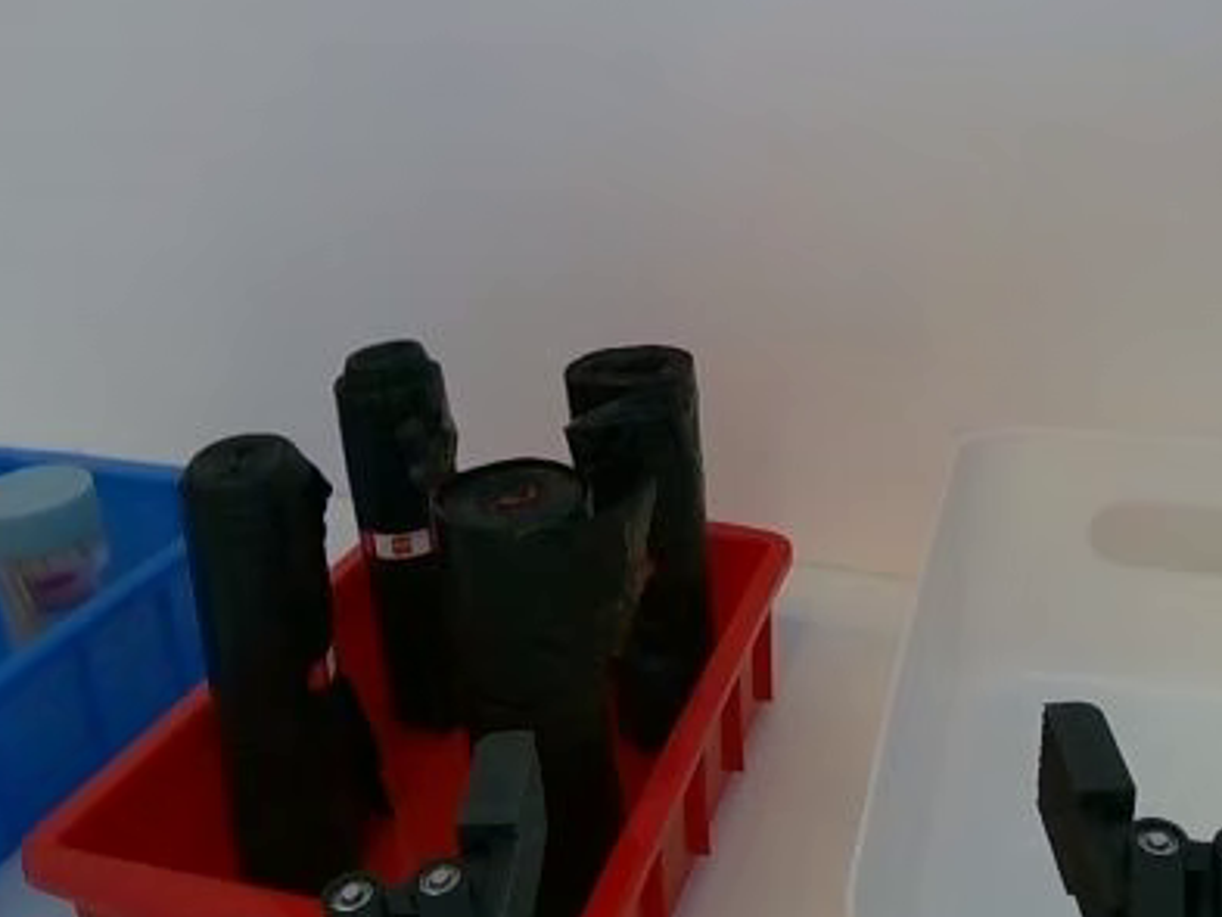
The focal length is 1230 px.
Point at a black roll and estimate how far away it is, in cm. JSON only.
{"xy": [303, 763], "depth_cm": 39.5}
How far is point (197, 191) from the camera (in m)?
0.646
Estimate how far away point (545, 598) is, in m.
0.344
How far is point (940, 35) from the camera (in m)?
0.514
